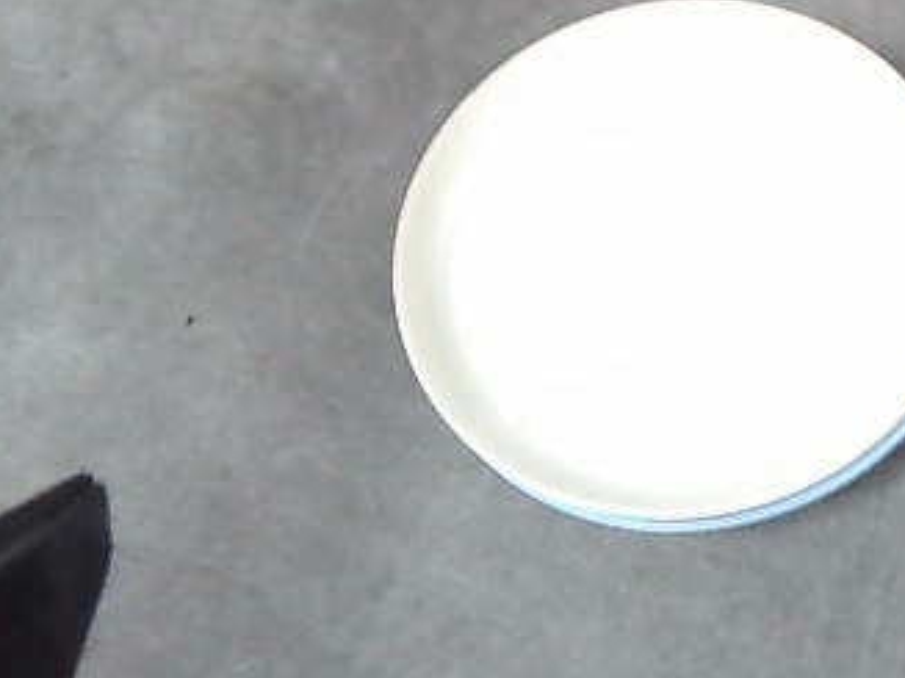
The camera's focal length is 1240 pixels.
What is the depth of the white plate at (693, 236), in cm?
44.4
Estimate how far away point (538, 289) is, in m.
0.467
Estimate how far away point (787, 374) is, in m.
0.431
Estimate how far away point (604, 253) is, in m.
0.470
